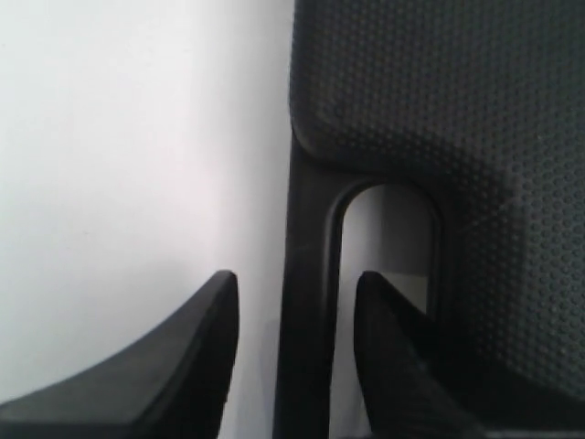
Question: please estimate depth for the spot at pixel (454,49)
Reply in plain English.
Answer: I'd estimate 9.3 cm.

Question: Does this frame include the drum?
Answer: nope

Question: If you measured straight from the spot at pixel (548,41) to the spot at pixel (27,25) with a ruler, what would you get? Reply in plain English.
Answer: Roughly 16.9 cm.

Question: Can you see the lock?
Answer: nope

Question: Locate the table with one point.
Answer: (129,165)

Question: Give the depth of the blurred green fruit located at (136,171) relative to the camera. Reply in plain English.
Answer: I'd need a view that shows the blurred green fruit, and this one doesn't.

